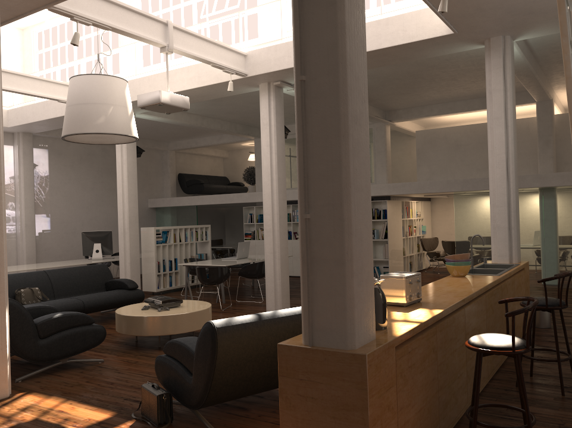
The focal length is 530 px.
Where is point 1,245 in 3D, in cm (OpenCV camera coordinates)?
(-341, 38, 633)

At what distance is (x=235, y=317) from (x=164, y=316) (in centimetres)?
374

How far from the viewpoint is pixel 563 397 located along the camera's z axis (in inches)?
226

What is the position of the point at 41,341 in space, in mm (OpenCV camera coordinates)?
(-3284, 1718, 7108)

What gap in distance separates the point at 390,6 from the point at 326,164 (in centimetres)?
796

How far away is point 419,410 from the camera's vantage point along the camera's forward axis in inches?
164

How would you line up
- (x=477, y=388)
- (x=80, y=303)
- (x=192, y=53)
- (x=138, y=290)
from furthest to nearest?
(x=138, y=290), (x=80, y=303), (x=192, y=53), (x=477, y=388)

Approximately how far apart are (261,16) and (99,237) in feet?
27.7

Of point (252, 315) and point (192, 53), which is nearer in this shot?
point (252, 315)

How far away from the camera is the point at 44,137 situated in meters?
17.6

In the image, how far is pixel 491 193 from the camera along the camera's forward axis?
9028mm

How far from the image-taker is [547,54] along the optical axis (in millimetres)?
11128

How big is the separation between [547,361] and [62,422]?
5.29 meters

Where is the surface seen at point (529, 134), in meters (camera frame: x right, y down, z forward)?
(6.94, -2.26, 15.03)

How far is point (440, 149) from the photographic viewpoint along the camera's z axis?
16.4 m

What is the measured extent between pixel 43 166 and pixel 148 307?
35.4 feet

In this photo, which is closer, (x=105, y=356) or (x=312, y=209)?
(x=312, y=209)

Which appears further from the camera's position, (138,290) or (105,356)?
(138,290)

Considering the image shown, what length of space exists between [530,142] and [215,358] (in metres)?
13.2

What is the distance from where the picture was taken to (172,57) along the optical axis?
535 inches

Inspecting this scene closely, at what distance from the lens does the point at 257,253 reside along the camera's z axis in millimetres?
18935

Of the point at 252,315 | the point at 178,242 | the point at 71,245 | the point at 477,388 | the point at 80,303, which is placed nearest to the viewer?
the point at 477,388

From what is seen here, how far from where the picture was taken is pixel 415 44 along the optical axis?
920 centimetres
